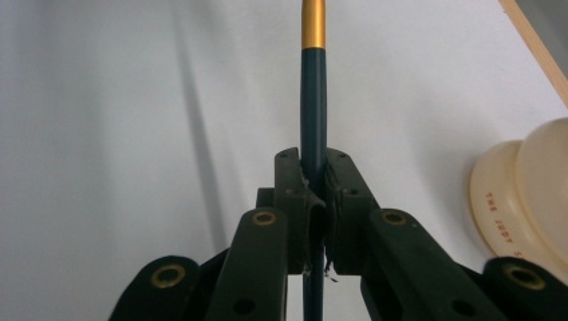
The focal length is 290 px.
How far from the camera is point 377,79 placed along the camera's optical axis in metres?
0.22

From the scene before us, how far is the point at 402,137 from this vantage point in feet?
0.68

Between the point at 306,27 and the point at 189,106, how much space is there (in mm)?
99

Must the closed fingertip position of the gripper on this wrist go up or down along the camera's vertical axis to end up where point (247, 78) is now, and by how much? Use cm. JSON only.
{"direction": "up", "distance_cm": 5.9}

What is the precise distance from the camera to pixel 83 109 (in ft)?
0.48

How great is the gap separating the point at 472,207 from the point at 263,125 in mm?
153

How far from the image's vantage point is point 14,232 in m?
0.12

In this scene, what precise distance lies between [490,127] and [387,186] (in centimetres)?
13.5

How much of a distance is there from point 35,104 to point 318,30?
140mm

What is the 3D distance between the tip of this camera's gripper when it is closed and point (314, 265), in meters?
0.04

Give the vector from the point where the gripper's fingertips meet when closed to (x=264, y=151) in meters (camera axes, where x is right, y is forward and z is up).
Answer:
(-0.020, 0.057, 0.011)

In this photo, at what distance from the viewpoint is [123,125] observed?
14.9cm

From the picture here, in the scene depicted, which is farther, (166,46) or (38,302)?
(166,46)

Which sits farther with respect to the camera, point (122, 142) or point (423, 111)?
point (423, 111)

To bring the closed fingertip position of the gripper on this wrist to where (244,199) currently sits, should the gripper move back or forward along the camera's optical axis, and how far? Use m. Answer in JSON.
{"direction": "forward", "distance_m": 0.042}

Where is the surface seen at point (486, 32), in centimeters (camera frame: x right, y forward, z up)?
(21.8, 31.0, 13.7)

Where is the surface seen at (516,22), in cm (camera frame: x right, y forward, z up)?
(31.5, 39.2, 18.7)

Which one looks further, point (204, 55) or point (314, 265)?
point (204, 55)

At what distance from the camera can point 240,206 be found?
152mm

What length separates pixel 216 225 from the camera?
0.475 ft

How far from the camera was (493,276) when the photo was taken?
0.185 feet

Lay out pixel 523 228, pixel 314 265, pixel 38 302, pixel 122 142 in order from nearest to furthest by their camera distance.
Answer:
pixel 314 265 < pixel 38 302 < pixel 122 142 < pixel 523 228

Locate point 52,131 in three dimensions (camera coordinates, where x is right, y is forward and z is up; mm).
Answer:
(-109, 137, 13)

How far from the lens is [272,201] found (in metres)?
0.09

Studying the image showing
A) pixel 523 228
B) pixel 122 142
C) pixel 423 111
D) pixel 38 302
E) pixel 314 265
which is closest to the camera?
pixel 314 265

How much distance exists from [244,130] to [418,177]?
122mm
